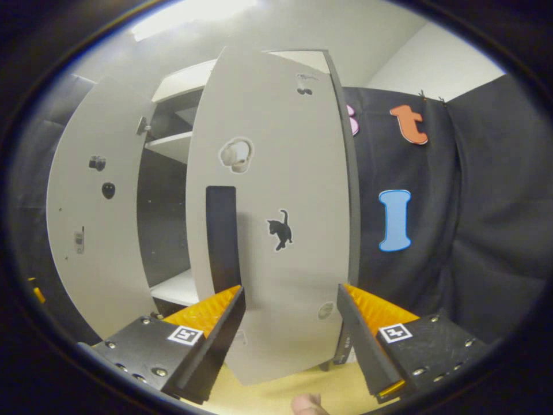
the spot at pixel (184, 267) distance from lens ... 23.7 inches
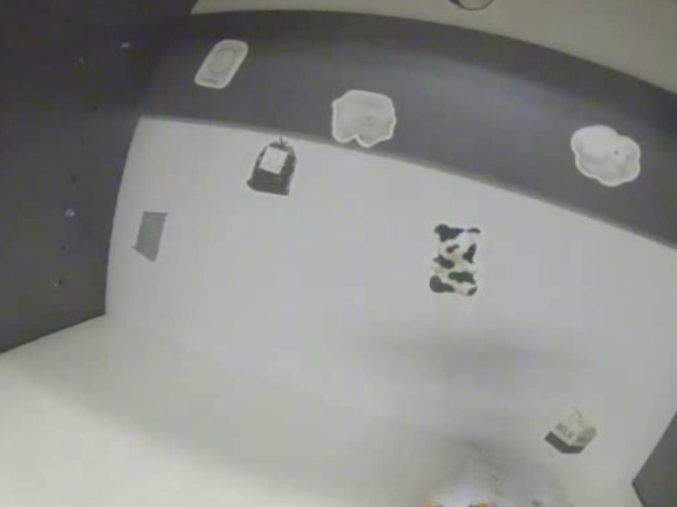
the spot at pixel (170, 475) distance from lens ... 8.2 inches
